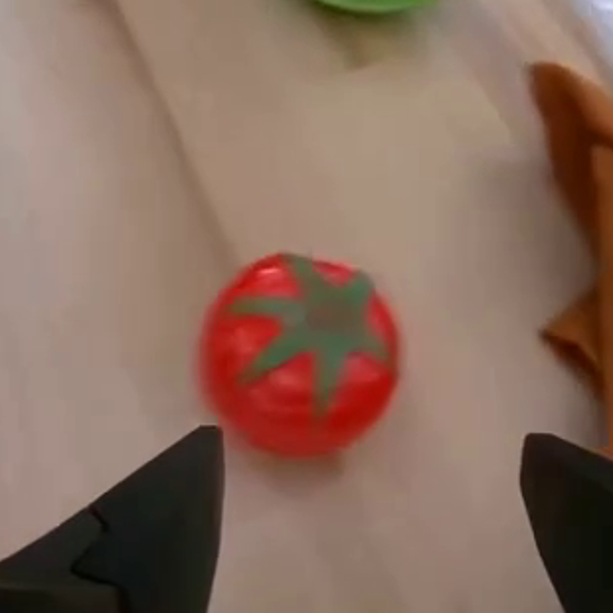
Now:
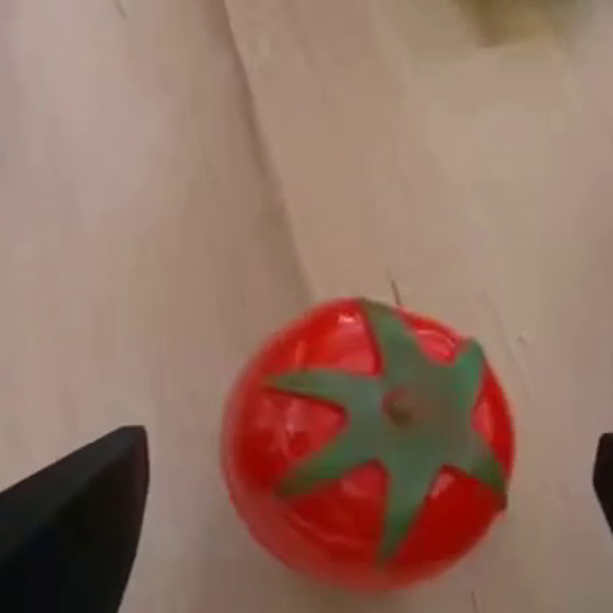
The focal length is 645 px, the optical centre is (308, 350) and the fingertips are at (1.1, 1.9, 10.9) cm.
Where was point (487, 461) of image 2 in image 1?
[380, 346]
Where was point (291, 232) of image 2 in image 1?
[217, 223]
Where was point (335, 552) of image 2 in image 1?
[287, 420]
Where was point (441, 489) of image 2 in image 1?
[352, 367]
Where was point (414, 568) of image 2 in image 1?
[344, 428]
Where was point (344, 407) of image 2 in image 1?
[278, 321]
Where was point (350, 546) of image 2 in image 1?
[297, 412]
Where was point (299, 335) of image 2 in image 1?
[239, 283]
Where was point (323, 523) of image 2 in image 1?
[276, 399]
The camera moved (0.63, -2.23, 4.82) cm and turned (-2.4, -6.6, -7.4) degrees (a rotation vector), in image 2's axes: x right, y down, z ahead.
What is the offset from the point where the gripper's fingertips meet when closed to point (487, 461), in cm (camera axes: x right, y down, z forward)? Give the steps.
In image 1: (380, 346)
Lens distortion: small
With the camera's turn undone = (380, 346) rotated by (2.4, 6.6, 7.4) degrees = (458, 333)
Parallax in y = 333 − 461 = -128 px
Pixels from centre = 333 − 350 = -17 px
Depth = (focal length × move down − pixels from centre × move ahead) / parallax = (645 × (-2.23) − (-17) × 4.82) / (-128) = (-1438.35 − (-81.94)) / (-128) = -1356.41 / (-128) = 10.6 cm
Right of the camera = (x − centre x) × depth / focal length = (487 − 308) × 10.6 / 645 = 2.9 cm
Down from the camera = (y − centre y) × depth / focal length = (461 − 350) × 10.6 / 645 = 1.8 cm
From the fingertips = (right, down, depth) − fingertips = (2.9, 1.8, 10.6) − (1.1, 1.9, 10.9) = (1.8, -0.1, -0.3) cm
Would the fingertips close on that exact spot? yes
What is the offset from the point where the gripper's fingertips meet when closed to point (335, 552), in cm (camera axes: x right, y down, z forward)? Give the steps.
In image 1: (287, 420)
Lens distortion: small
With the camera's turn undone = (287, 420) rotated by (2.4, 6.6, 7.4) degrees = (354, 394)
Parallax in y = 394 − 552 = -158 px
Pixels from centre = 394 − 350 = 44 px
Depth = (focal length × move down − pixels from centre × move ahead) / parallax = (645 × (-2.23) − 44 × 4.82) / (-158) = (-1438.35 − 212.08) / (-158) = -1650.43 / (-158) = 10.4 cm
Right of the camera = (x − centre x) × depth / focal length = (335 − 308) × 10.4 / 645 = 0.4 cm
Down from the camera = (y − centre y) × depth / focal length = (552 − 350) × 10.4 / 645 = 3.3 cm
From the fingertips = (right, down, depth) − fingertips = (0.4, 3.3, 10.4) − (1.1, 1.9, 10.9) = (-0.7, 1.4, -0.5) cm
Would the fingertips close on that exact spot? maybe
